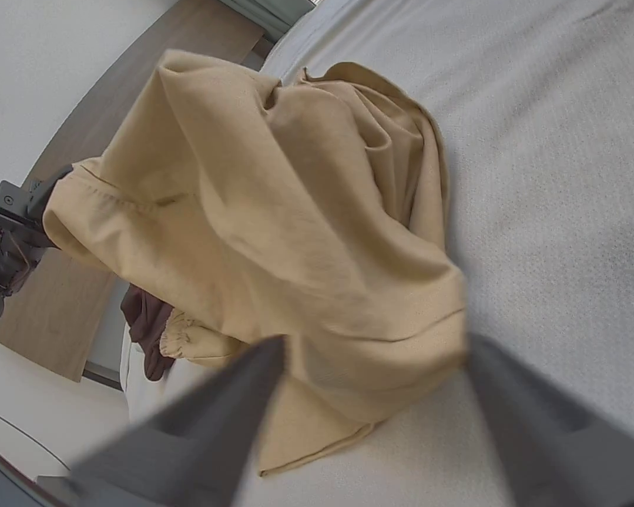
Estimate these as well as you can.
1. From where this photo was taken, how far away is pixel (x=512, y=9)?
13.7 centimetres
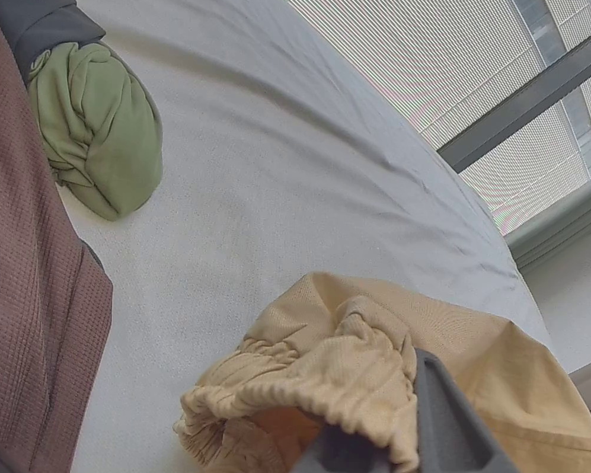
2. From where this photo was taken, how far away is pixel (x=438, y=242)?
58.1 centimetres
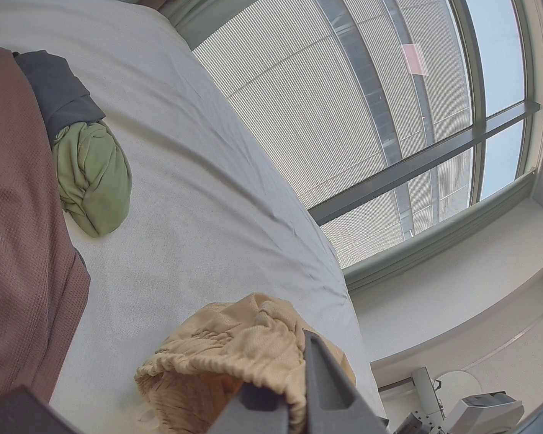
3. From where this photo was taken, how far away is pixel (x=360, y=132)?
120.0 centimetres
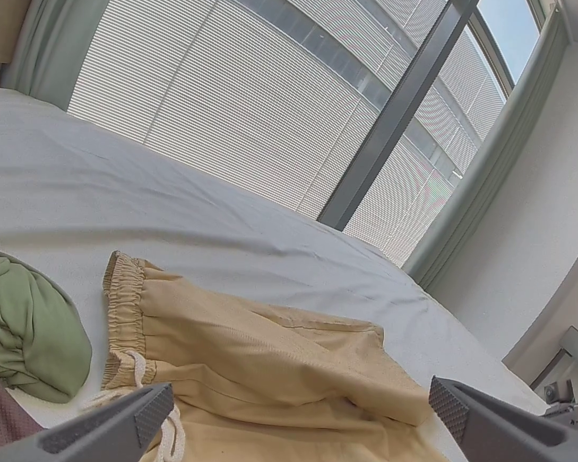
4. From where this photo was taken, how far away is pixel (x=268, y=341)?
22.8 centimetres
